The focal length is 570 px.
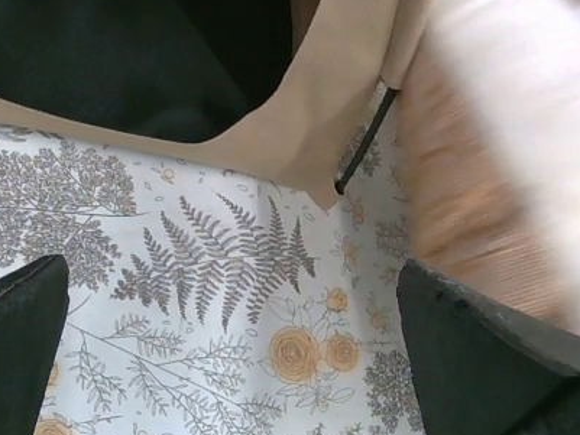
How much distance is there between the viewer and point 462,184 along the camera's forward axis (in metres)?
0.30

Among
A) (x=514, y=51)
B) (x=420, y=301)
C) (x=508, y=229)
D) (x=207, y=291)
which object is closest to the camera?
(x=420, y=301)

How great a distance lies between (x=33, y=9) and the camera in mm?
388

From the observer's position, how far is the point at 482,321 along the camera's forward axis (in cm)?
10.2

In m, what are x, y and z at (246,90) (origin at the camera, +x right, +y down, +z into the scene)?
(-0.036, -0.104, 0.456)

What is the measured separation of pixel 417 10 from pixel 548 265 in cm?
14.2

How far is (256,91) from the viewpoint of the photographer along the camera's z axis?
461 millimetres

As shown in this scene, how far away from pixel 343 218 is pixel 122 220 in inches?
7.13

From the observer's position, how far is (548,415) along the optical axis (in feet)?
0.27

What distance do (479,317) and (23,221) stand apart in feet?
1.05

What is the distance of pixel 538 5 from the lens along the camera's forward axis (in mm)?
312

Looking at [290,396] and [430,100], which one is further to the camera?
[290,396]

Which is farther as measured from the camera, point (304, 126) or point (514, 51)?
point (304, 126)

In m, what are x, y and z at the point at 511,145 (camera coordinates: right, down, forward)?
(0.105, -0.035, 0.278)

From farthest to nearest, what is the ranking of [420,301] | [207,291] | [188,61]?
[188,61], [207,291], [420,301]

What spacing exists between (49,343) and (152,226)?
0.26 metres

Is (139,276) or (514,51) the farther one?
(139,276)

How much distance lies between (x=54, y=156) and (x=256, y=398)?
0.710 ft

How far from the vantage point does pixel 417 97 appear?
13.05 inches

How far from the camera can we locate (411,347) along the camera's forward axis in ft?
0.46

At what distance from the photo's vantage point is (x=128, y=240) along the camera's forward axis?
379mm

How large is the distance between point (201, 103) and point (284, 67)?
89mm

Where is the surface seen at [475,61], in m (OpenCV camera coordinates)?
(0.098, -0.083, 0.306)
